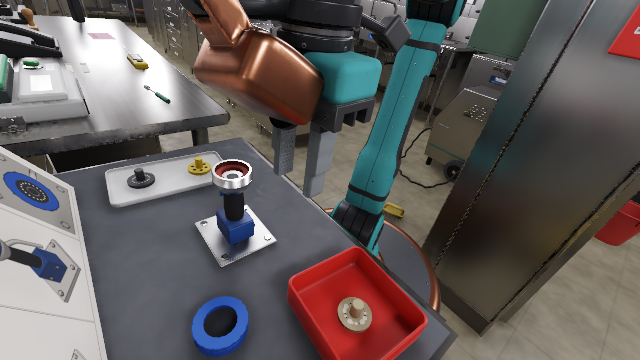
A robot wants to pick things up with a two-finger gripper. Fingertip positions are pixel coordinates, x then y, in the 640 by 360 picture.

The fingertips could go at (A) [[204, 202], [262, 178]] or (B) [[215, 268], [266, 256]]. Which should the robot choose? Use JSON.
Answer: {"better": "A", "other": "slips"}

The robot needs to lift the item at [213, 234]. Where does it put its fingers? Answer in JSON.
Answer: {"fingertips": [[205, 195], [256, 179]]}

